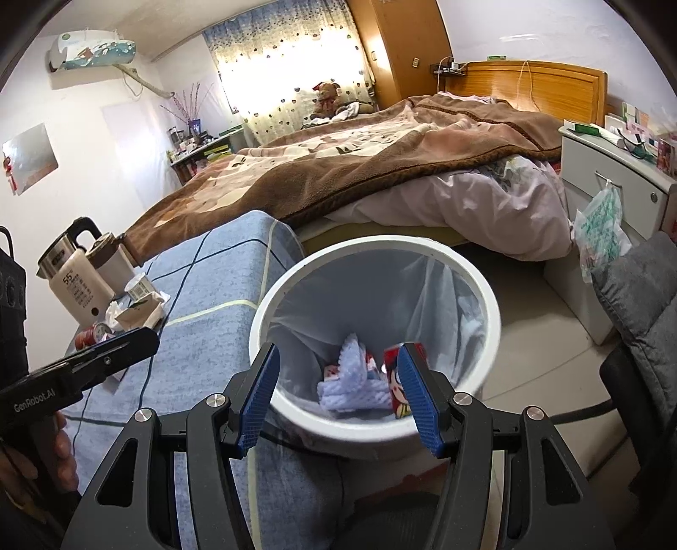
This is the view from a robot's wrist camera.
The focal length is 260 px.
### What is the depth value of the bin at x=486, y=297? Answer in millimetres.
~215 mm

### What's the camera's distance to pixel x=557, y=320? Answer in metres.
~0.637 m

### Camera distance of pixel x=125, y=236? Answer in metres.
~0.422 m

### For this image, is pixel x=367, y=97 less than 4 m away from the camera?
yes

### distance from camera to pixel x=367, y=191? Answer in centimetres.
~59.0 cm

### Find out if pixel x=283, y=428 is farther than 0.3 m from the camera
no

